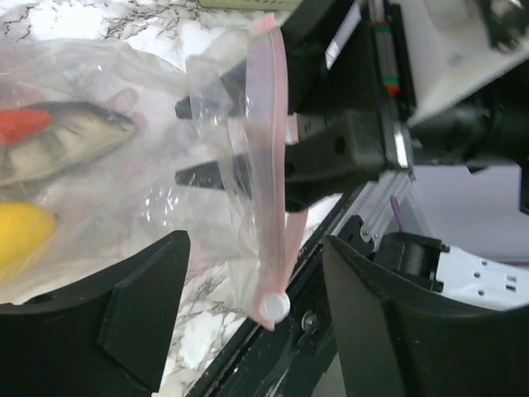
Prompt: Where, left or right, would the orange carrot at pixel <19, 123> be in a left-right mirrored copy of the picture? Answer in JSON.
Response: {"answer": "right"}

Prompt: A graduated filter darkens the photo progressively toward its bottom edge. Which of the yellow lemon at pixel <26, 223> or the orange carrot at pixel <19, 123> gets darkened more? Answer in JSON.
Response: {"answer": "the yellow lemon"}

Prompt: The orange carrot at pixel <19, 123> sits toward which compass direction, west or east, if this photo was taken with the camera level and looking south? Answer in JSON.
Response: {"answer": "east"}

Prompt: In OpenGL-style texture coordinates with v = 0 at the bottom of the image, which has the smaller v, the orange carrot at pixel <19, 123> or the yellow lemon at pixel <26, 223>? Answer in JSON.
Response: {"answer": "the yellow lemon"}

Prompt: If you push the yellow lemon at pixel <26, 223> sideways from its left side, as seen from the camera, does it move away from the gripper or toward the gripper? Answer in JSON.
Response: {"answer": "toward the gripper"}

